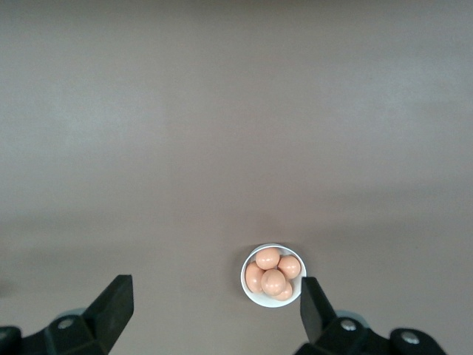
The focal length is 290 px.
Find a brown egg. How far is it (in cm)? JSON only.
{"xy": [267, 257], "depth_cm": 50.5}
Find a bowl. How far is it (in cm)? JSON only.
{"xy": [263, 299], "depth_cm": 52.4}
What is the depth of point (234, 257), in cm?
55.5
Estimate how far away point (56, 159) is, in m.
0.530
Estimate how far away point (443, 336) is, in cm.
57.2
